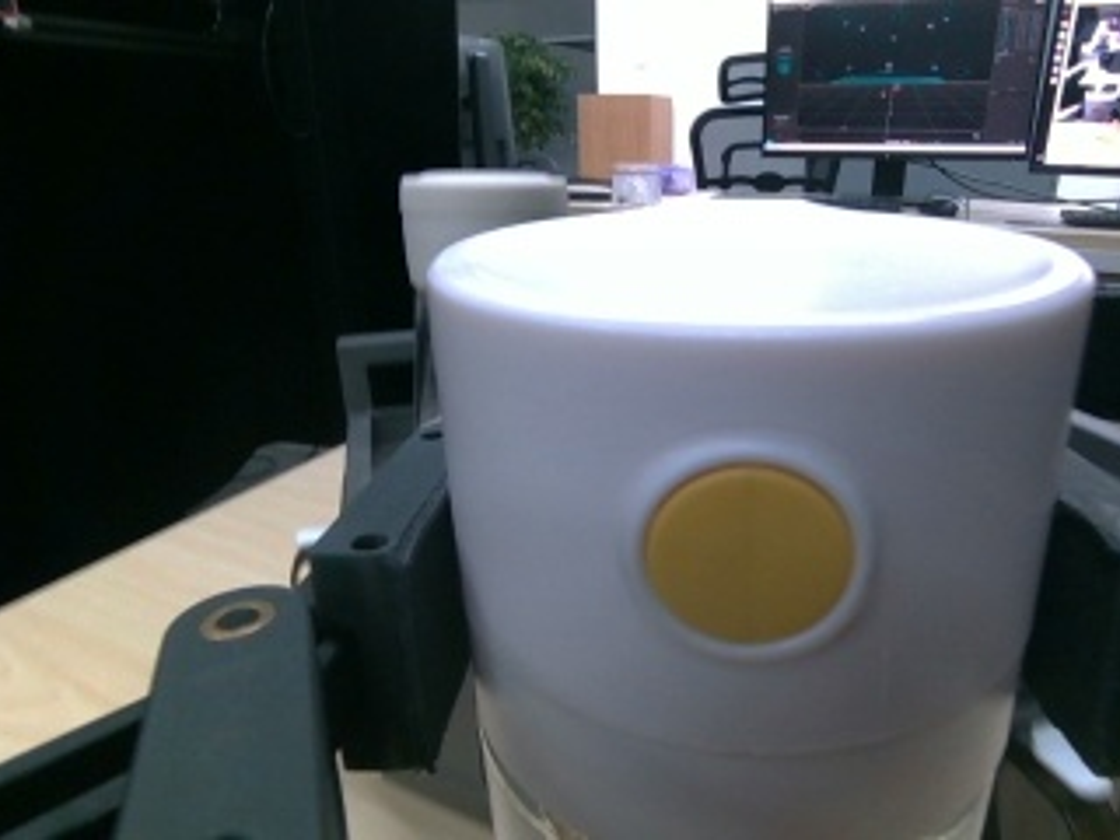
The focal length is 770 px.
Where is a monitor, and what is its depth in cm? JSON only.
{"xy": [901, 78], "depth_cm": 175.7}
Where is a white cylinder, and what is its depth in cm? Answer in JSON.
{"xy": [757, 379], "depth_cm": 5.3}
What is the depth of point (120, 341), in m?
1.357
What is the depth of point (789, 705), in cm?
6.1
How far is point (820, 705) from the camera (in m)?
0.061
